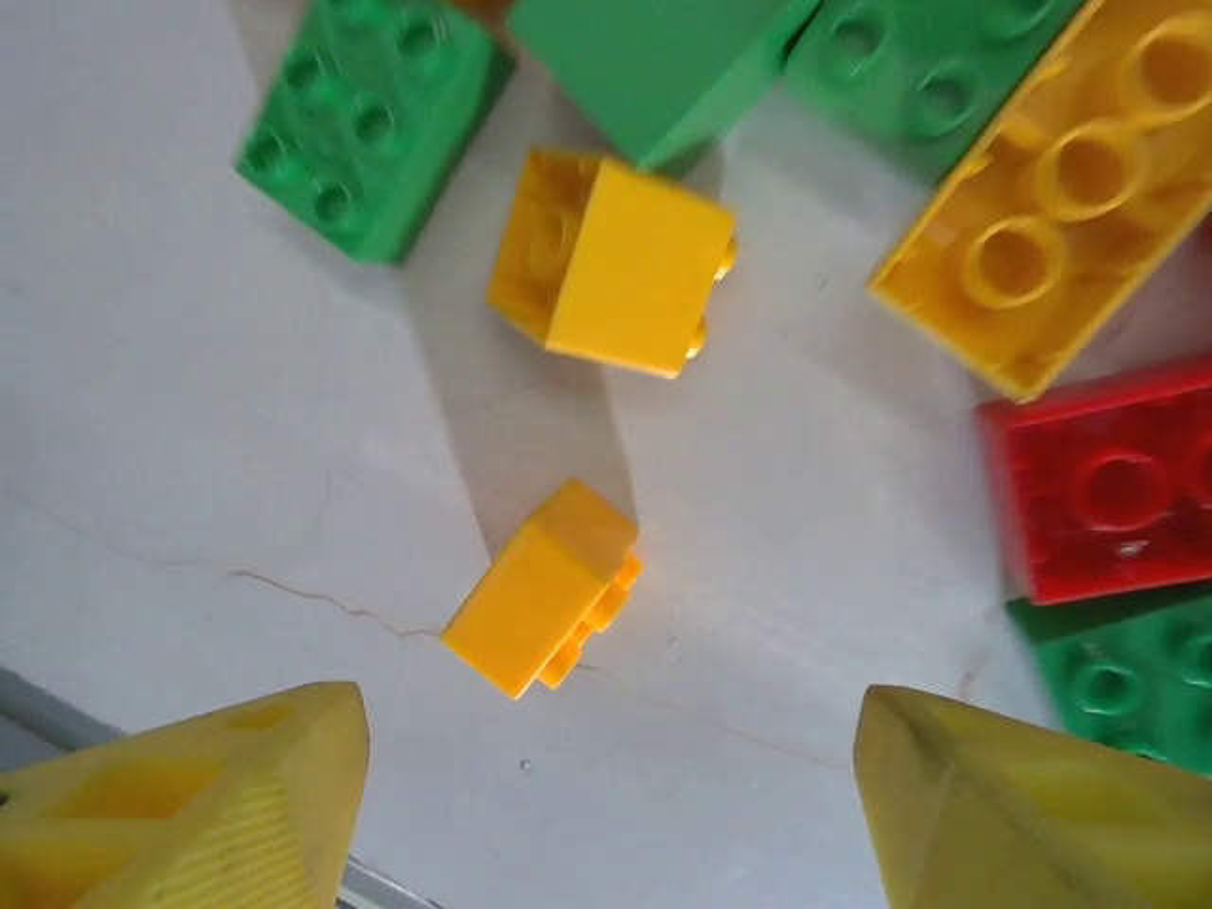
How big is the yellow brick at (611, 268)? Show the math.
Real size: about 3.0 cm
Edges: (585, 357), (640, 175)
Size in the image = sqrt((640 - 585)^2 + (357 - 175)^2) = 190 px
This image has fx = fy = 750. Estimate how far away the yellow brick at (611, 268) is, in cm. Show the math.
Depth = focal length * real size / size in the image = 750 * 3.0 / 190 = 11.8 cm
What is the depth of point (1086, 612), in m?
0.129
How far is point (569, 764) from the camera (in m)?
0.176
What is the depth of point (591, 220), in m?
0.118
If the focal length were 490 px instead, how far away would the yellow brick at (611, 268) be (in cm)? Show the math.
Depth = focal length * real size / size in the image = 490 * 3.0 / 190 = 7.7 cm
